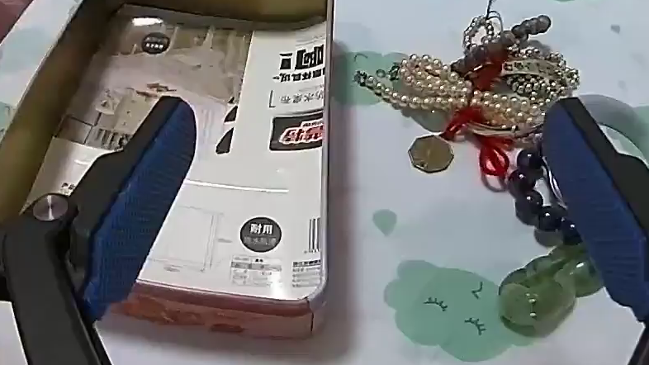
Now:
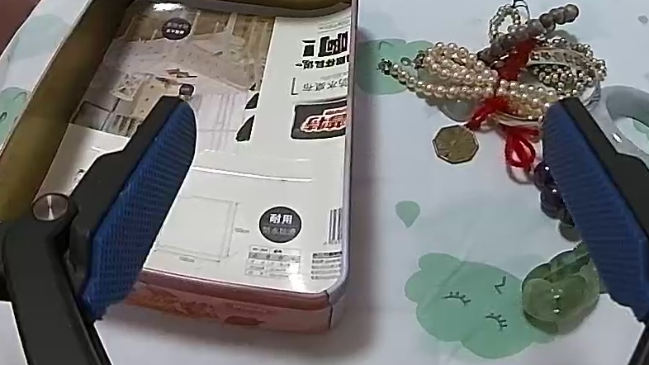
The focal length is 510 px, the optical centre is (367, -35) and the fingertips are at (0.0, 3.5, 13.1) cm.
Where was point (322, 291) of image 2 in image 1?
[303, 298]
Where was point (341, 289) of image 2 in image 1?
[321, 296]
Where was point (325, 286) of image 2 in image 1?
[306, 294]
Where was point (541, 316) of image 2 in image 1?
[518, 320]
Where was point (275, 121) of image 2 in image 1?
[253, 133]
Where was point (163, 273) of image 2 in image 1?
[149, 283]
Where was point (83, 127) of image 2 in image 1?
[66, 141]
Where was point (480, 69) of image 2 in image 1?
[453, 80]
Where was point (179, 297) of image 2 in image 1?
[165, 306]
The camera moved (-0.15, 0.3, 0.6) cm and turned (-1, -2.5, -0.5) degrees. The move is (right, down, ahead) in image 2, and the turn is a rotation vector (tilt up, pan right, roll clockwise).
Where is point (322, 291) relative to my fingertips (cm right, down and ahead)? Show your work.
Match in image 1: (303, 298)
Lens distortion: too large to triangulate
Estimated depth ≈ 14.1 cm
Right of the camera ≈ -1.5 cm
Down from the camera ≈ 10.6 cm
Offset = (right, down, depth) - fingertips = (-1.5, 10.6, 14.1) - (0.0, 3.5, 13.1) = (-1.5, 7.1, 1.0) cm
Would closing now pinch that exact spot? no
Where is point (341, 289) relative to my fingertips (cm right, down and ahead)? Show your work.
Match in image 1: (321, 296)
Lens distortion: too large to triangulate
Estimated depth ≈ 14.7 cm
Right of the camera ≈ -0.9 cm
Down from the camera ≈ 10.9 cm
Offset = (right, down, depth) - fingertips = (-0.9, 10.9, 14.7) - (0.0, 3.5, 13.1) = (-0.9, 7.4, 1.6) cm
Would closing now pinch that exact spot? no
